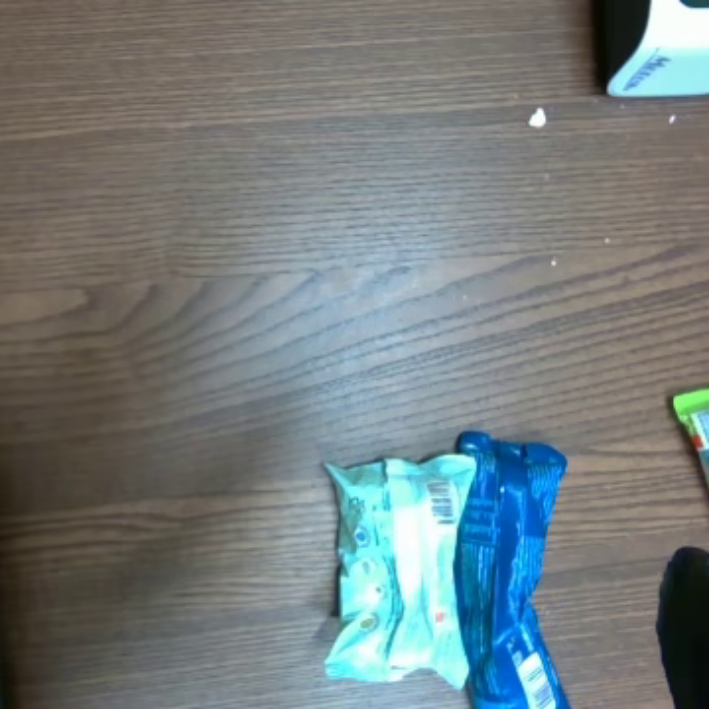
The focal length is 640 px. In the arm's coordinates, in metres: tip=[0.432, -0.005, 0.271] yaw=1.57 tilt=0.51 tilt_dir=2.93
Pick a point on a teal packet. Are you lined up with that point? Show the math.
Teal packet: pixel (400, 499)
Where the gripper would land: (256, 432)
Gap right in the image: about 0.079 m
Gap up in the image: about -0.034 m
Image right, in the arm's axes = (cos(yaw), sin(yaw)) = (cos(1.57), sin(1.57)) = (0.001, 1.000)
Image up, in the arm's axes = (-sin(yaw), cos(yaw)) = (-1.000, 0.001)
Move = gap right * image right + gap up * image up = 0.079 * (0.001, 1.000) + (-0.034) * (-1.000, 0.001) = (0.034, 0.079) m
Target = tip + move = (0.432, -0.005) + (0.034, 0.079) = (0.466, 0.074) m
Length of the move = sqrt(0.034^2 + 0.079^2) = 0.086 m
Lined up (within 0.02 m)? 0.086 >= 0.02, so no
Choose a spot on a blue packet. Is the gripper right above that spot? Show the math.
Blue packet: pixel (493, 623)
Where the gripper would land: (256, 432)
Gap right in the image: about 0.129 m
Gap up in the image: about -0.101 m
Image right, in the arm's axes = (cos(yaw), sin(yaw)) = (cos(1.57), sin(1.57)) = (0.001, 1.000)
Image up, in the arm's axes = (-sin(yaw), cos(yaw)) = (-1.000, 0.001)
Move = gap right * image right + gap up * image up = 0.129 * (0.001, 1.000) + (-0.101) * (-1.000, 0.001) = (0.101, 0.129) m
Target = tip + move = (0.432, -0.005) + (0.101, 0.129) = (0.533, 0.124) m
Length of the move = sqrt(0.101^2 + 0.129^2) = 0.164 m
Lined up (within 0.02 m)? 0.164 >= 0.02, so no
